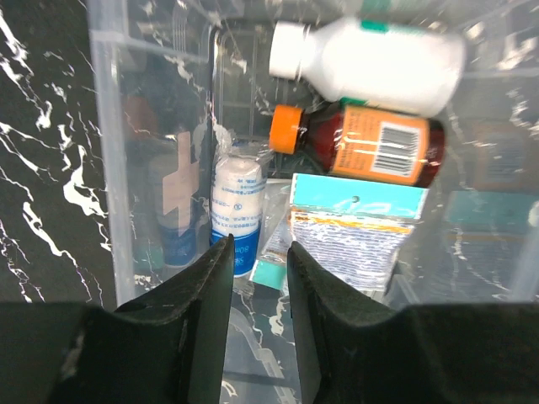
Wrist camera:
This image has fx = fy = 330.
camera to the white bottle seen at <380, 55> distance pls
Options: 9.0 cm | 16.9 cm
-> 16.9 cm
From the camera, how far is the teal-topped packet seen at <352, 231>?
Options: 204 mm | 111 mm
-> 204 mm
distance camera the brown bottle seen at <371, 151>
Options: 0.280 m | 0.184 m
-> 0.184 m
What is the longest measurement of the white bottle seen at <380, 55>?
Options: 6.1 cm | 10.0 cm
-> 10.0 cm
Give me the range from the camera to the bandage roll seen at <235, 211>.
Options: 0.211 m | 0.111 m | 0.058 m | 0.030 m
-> 0.211 m
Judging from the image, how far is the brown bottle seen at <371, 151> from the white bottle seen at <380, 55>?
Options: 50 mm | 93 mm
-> 50 mm
